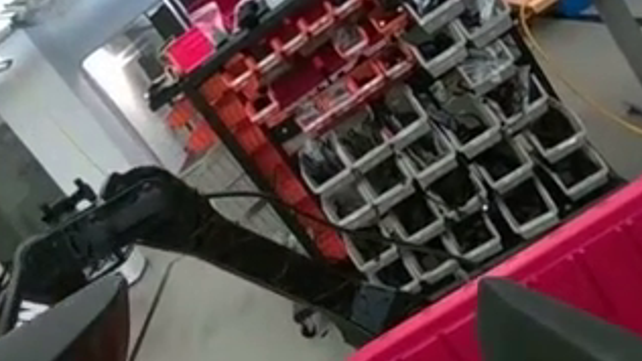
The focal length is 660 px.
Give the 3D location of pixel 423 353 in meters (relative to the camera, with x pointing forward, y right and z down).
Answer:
(0.424, 0.063, 0.109)

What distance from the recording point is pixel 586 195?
221.2cm

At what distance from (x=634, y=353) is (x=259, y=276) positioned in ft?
1.564

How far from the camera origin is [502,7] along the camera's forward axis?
80.43 inches

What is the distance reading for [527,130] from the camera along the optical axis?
7.238 ft

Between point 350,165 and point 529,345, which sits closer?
point 529,345

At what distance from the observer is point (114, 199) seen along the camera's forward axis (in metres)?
0.484

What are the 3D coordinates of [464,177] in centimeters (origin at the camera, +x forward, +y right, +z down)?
(223.8, 45.8, -0.9)

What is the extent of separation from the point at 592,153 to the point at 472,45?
0.540 meters

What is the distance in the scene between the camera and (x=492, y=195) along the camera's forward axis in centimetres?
222.8

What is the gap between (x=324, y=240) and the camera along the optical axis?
2.453 metres

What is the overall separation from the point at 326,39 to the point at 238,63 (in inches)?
11.92

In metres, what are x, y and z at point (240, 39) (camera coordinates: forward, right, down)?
(2.106, -0.264, -0.453)

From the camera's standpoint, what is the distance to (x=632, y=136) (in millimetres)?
2503

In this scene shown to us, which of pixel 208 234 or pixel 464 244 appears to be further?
pixel 464 244

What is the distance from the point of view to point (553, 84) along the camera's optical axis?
221.3 cm

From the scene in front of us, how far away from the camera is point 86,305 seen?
0.292 ft

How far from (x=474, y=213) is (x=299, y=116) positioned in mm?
662

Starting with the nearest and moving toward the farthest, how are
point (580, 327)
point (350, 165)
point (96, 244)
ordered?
point (580, 327) < point (96, 244) < point (350, 165)

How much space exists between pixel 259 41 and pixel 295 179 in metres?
0.528

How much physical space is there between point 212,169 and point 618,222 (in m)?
2.411

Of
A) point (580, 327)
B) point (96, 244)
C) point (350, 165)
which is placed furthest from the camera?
point (350, 165)

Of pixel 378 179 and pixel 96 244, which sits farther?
pixel 378 179
